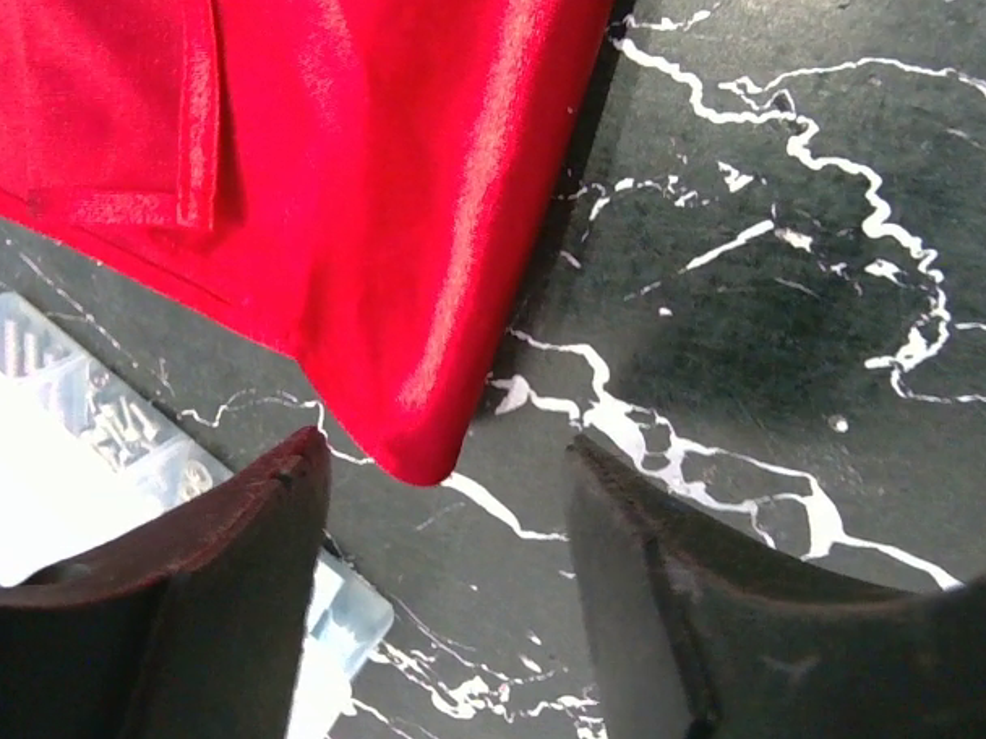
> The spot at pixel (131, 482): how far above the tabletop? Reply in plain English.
Its height is 2.9 centimeters.
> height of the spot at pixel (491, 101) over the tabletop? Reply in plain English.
It's 1.5 centimeters up.
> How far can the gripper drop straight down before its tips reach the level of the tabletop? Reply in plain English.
The drop is 2.8 centimeters.
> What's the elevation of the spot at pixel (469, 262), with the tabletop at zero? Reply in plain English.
Its height is 1.8 centimeters.
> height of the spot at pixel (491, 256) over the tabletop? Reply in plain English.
It's 1.7 centimeters up.
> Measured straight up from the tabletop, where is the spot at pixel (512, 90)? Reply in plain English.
It's 1.6 centimeters up.
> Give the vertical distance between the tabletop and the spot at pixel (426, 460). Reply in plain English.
It's 2.3 centimeters up.
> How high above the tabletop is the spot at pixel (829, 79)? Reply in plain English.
It's 0.0 centimeters up.
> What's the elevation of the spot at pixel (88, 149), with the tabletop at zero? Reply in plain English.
It's 1.7 centimeters up.
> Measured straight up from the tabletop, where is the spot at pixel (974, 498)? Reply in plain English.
Its height is 0.0 centimeters.
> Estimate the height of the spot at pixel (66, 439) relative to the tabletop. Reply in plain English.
It's 3.4 centimeters up.
